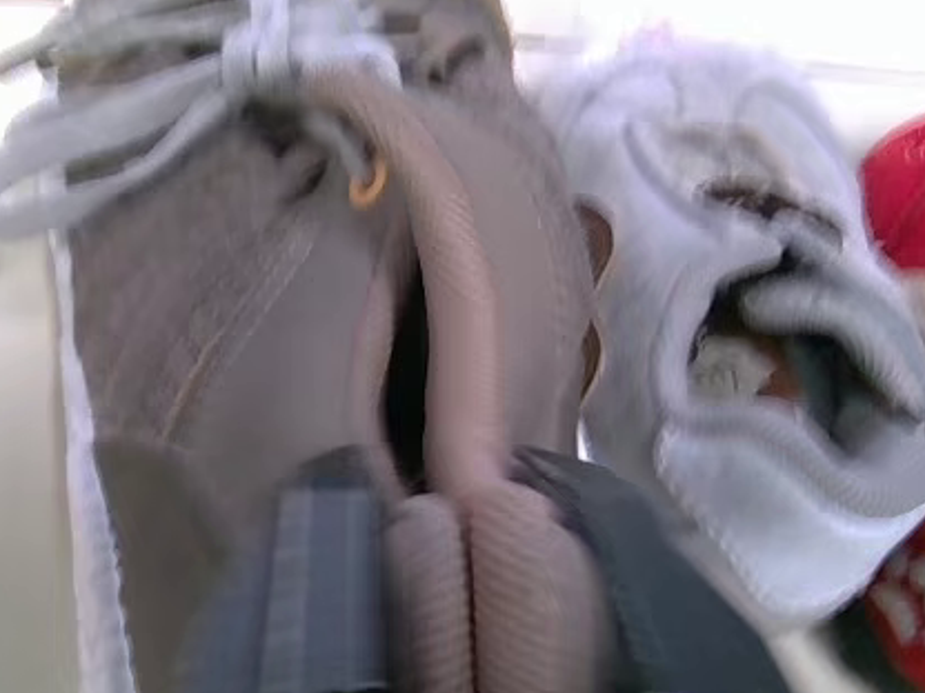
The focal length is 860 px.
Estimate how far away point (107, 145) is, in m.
0.140
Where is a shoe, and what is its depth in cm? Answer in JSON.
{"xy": [327, 254], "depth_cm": 10.8}
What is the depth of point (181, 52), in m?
0.139
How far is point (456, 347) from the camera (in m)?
0.092
